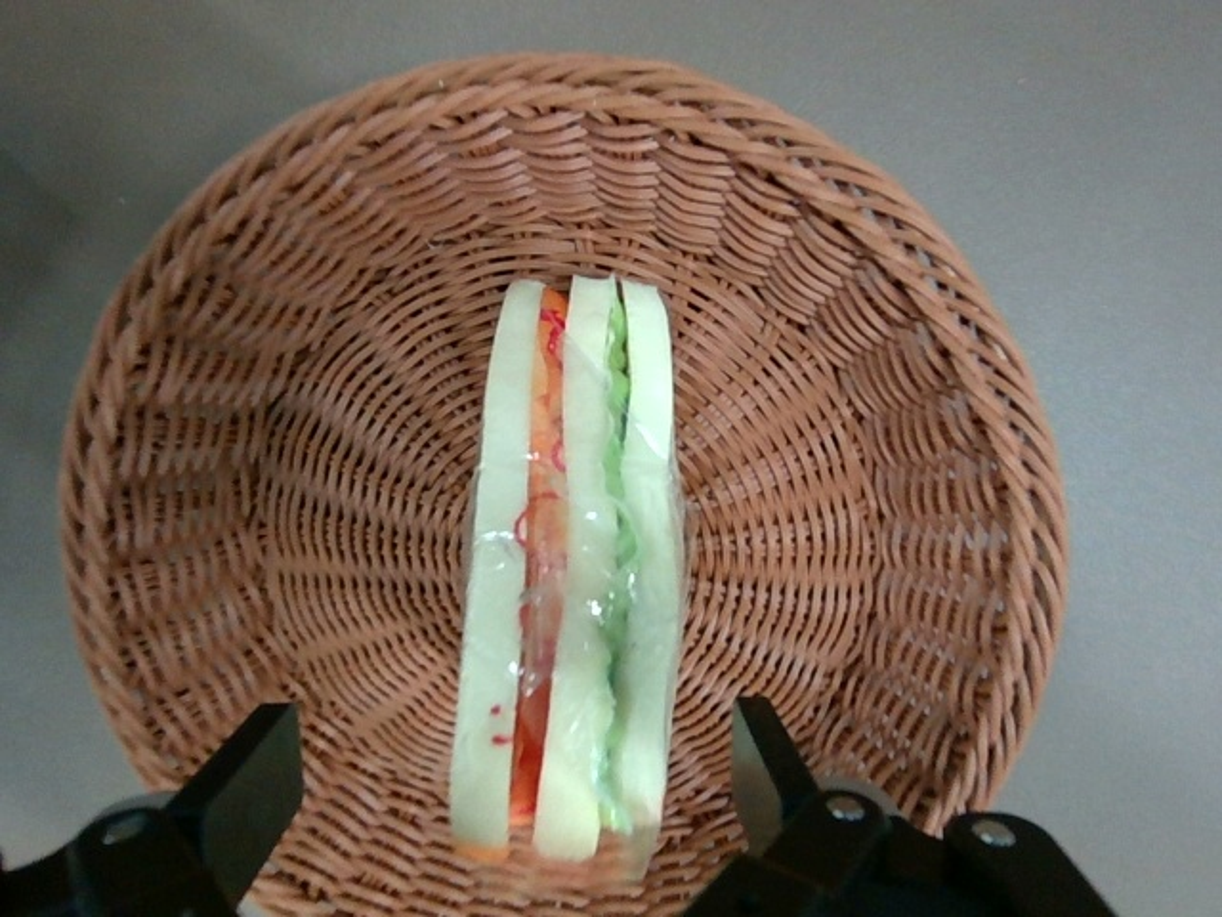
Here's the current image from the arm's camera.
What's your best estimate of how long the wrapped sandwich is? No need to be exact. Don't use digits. fifteen centimetres
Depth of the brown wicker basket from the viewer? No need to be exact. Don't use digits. twenty-six centimetres
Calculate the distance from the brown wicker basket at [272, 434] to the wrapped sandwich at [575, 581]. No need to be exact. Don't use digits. fourteen centimetres
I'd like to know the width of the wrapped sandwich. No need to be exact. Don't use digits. five centimetres
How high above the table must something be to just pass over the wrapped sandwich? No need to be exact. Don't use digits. thirteen centimetres
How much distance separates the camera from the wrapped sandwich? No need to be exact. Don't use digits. seventeen centimetres
